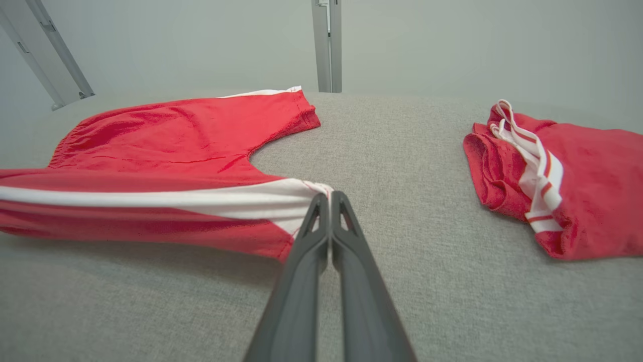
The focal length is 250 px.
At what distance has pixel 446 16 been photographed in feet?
1.894

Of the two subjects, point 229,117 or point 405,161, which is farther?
point 229,117

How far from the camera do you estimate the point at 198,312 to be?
0.162 meters

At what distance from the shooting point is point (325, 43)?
0.679 meters

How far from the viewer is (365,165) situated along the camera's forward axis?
0.826 ft

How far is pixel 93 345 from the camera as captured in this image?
0.154 metres

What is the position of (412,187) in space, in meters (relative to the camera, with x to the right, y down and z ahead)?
(0.082, 0.008, 0.226)

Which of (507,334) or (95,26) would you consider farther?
(95,26)

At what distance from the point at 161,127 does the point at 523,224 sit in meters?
0.388

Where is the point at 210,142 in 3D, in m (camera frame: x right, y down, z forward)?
(-0.128, -0.043, 0.284)

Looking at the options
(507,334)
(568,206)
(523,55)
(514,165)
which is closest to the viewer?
(507,334)

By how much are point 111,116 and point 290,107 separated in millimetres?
233

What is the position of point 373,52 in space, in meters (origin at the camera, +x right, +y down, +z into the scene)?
(0.140, -0.343, 0.669)

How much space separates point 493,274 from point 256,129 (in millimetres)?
269

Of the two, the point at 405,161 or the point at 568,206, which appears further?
the point at 405,161

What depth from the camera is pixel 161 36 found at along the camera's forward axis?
771 millimetres

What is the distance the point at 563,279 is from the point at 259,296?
0.202 m

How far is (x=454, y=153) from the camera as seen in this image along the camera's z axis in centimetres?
26.1

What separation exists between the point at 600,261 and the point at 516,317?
84 millimetres

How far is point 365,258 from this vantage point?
71 mm

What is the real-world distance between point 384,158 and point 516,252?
0.135m

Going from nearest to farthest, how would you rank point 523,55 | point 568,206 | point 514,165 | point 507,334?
point 507,334 < point 568,206 < point 514,165 < point 523,55

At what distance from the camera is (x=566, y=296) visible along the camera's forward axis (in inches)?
5.90
